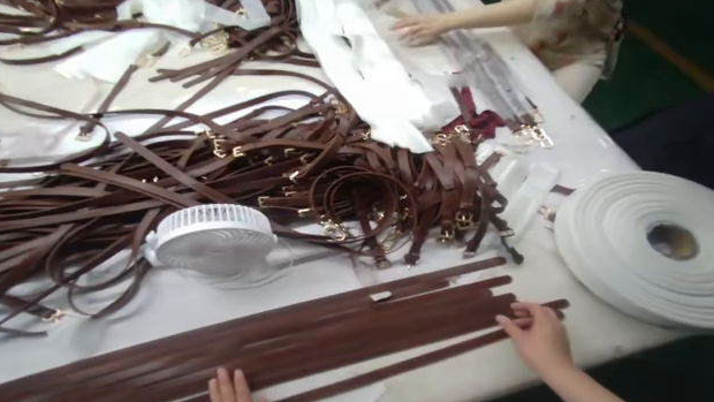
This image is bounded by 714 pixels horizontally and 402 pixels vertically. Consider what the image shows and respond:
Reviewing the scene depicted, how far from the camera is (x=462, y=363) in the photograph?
1.801ft

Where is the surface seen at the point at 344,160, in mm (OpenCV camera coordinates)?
(-27, -103, 701)

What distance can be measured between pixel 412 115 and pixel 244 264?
54.4 centimetres

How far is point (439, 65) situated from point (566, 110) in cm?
35.3

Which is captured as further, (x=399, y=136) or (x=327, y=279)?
(x=399, y=136)

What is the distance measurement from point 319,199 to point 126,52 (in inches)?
30.94

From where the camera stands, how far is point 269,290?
2.102ft

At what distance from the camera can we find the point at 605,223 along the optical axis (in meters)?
0.68

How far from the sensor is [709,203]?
0.76 metres

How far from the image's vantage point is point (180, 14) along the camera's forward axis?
3.129ft

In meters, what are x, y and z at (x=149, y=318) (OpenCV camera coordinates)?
(-0.354, 0.267, 0.607)

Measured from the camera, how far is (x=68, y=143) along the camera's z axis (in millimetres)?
791

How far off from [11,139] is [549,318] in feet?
3.80

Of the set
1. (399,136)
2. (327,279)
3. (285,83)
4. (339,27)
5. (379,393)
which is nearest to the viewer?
(379,393)

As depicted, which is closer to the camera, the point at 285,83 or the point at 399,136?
the point at 399,136

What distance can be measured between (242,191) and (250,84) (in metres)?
0.42

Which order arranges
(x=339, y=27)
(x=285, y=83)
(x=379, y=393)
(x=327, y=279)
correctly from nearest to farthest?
1. (x=379, y=393)
2. (x=327, y=279)
3. (x=285, y=83)
4. (x=339, y=27)

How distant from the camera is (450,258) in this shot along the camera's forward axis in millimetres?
685

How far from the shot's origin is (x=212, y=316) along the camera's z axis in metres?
0.62

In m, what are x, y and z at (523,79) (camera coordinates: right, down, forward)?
(0.421, -0.411, 0.939)

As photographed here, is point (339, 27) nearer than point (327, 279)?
No

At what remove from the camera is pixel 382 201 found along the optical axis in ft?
2.36

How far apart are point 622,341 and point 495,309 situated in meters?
0.22
